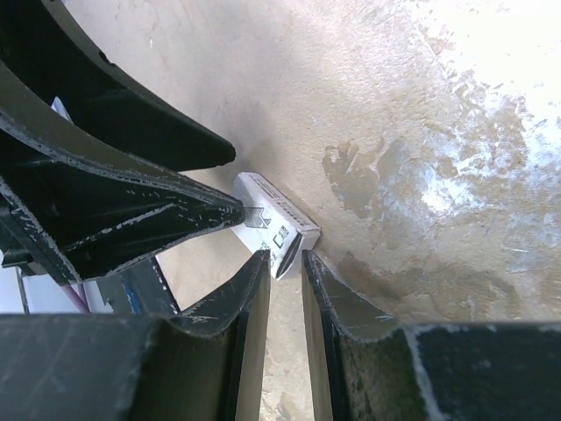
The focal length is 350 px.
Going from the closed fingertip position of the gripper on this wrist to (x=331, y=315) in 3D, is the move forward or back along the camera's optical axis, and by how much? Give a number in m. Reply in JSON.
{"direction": "back", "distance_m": 0.071}

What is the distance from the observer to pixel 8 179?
0.357 feet

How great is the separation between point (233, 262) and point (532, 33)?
18.3cm

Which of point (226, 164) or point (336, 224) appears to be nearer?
point (336, 224)

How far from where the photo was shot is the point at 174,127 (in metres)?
0.181

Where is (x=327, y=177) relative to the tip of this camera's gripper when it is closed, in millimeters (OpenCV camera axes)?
(21, -36, 17)

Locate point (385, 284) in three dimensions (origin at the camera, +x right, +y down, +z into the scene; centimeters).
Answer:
(4.2, 2.9, 14.7)

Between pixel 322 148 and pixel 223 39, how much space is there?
0.363 feet

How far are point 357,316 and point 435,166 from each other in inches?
3.05

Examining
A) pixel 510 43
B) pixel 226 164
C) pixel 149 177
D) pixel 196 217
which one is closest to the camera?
pixel 510 43

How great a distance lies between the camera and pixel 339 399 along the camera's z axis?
6.1cm

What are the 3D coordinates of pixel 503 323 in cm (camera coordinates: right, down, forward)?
(2.1, 1.1, 3.4)

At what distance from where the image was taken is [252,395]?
84 millimetres

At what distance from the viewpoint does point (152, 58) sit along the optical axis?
0.949 ft

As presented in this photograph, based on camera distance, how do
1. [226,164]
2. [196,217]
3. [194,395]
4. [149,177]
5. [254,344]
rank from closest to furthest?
[194,395], [254,344], [149,177], [196,217], [226,164]

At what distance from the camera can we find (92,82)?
15.7 centimetres

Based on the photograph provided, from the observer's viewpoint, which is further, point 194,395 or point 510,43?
point 510,43

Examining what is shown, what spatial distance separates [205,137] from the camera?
0.621ft

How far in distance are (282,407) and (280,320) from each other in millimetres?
51

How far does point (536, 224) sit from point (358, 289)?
2.94 inches

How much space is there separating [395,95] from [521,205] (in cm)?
6.3

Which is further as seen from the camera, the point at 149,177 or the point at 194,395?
the point at 149,177

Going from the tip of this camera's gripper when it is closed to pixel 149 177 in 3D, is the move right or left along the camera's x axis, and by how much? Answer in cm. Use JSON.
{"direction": "left", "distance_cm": 5.3}

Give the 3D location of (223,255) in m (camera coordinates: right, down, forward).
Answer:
(-0.042, 0.027, 0.231)

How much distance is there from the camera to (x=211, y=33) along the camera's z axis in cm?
22.7

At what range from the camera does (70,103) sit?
0.161 metres

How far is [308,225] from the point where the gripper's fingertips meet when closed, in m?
0.024
